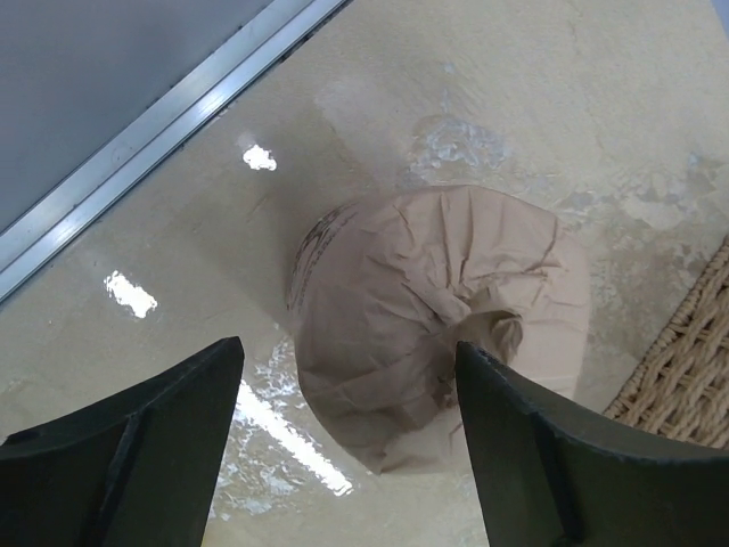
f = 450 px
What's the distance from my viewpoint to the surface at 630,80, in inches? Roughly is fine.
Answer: 11 inches
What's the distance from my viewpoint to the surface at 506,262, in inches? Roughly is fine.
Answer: 6 inches
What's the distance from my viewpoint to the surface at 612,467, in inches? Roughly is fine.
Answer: 2 inches
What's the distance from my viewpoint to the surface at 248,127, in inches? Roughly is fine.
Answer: 9 inches
